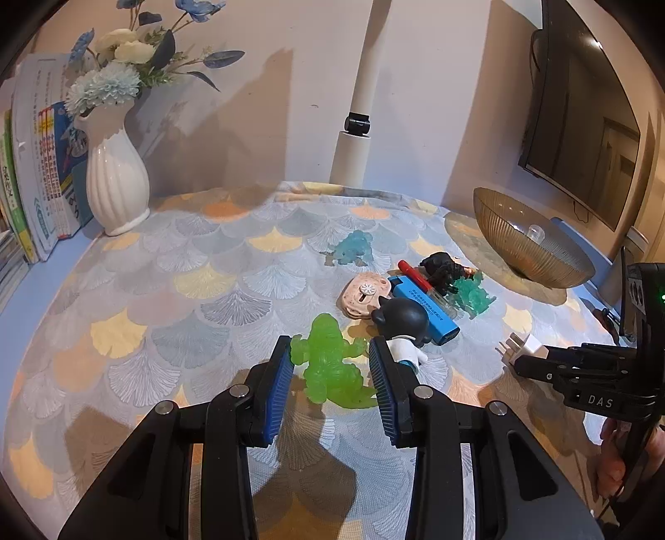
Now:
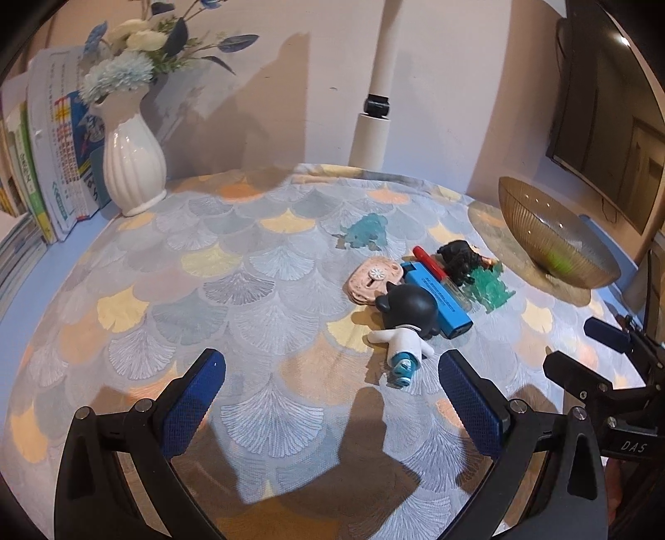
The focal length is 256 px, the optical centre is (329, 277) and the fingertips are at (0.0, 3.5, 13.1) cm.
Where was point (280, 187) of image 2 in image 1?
[264, 205]
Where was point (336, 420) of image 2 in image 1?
[347, 429]
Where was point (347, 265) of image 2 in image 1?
[337, 282]
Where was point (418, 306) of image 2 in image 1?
[411, 317]
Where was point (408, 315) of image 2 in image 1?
[402, 326]
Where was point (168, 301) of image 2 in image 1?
[166, 324]
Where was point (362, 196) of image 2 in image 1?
[345, 213]
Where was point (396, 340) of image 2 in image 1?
[394, 350]
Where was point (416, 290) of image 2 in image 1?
[408, 302]
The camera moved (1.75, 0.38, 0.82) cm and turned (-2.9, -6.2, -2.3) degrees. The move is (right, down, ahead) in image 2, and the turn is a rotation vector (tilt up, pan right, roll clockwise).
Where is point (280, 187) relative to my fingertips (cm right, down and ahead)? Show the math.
In image 1: (264, 205)
Lens distortion: small
With the camera's turn undone = (264, 205) rotated by (2.9, 6.2, 2.3) degrees = (295, 190)
Disparity in x = 295 - 280 = 15 px
Pixels from centre = 295 - 329 = -34 px
Depth = (focal length · move right - pixels from centre · move ahead) / disparity = (256 · 1.75 - (-34) · 0.82) / 15 = (448 - (-27.88)) / 15 = 475.88 / 15 = 31.7 cm
Right of the camera ≈ -6.5 cm
Down from the camera ≈ -11.8 cm
Offset = (right, down, depth) - fingertips = (-6.5, -11.8, 31.7) - (0.0, 3.5, 13.1) = (-6.5, -15.3, 18.6) cm
Between the fingers? no
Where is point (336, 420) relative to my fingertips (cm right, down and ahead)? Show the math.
In image 1: (347, 429)
Lens distortion: noticeable, but triangulation still works here
With the camera's turn undone = (347, 429) rotated by (2.9, 6.2, 2.3) degrees = (368, 415)
Disparity in x = 368 - 336 = 32 px
Pixels from centre = 368 - 329 = 39 px
Depth = (focal length · move right - pixels from centre · move ahead) / disparity = (256 · 1.75 - 39 · 0.82) / 32 = (448 - 31.98) / 32 = 416.02 / 32 = 13.0 cm
Right of the camera ≈ 0.4 cm
Down from the camera ≈ 8.2 cm
Offset = (right, down, depth) - fingertips = (0.4, 8.2, 13.0) - (0.0, 3.5, 13.1) = (0.4, 4.7, -0.1) cm
Between the fingers? no
